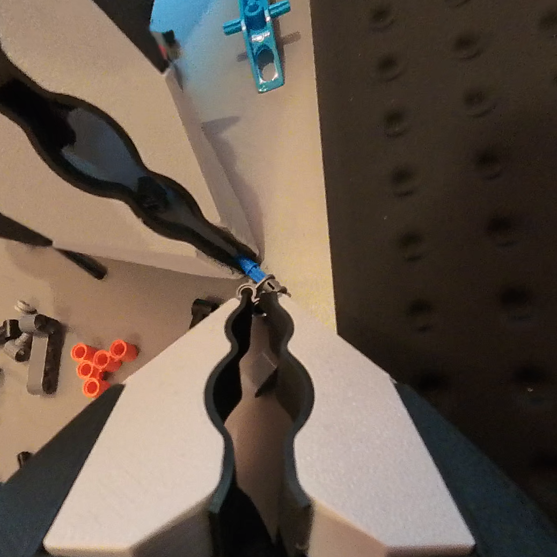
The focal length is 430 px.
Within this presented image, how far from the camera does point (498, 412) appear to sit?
4.25 inches

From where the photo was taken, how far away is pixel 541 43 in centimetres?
14.5

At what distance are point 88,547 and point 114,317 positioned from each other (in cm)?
12.8

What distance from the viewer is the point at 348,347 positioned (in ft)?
0.349

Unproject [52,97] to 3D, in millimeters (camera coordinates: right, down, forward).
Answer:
(-60, -46, 122)

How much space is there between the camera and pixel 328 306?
0.152 m

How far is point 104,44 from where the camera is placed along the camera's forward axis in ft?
0.400

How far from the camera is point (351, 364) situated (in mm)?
100

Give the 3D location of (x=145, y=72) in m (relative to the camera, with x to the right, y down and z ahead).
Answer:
(-0.037, -0.054, 0.127)

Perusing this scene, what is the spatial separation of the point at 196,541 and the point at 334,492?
2.4 centimetres

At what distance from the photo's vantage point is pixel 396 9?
165 millimetres

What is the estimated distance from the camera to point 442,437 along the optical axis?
0.079m

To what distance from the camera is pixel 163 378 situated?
0.093 meters

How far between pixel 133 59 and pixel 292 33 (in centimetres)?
10.1

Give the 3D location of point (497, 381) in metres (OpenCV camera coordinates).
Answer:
(0.056, 0.028, 0.111)

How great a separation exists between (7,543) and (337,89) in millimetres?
161
